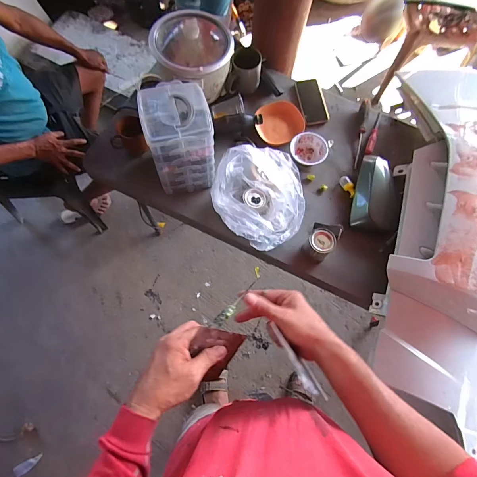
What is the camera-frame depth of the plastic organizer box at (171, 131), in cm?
80.8
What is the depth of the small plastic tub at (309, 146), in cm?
94.5
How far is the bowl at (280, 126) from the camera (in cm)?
97.6
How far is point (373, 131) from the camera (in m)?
0.96
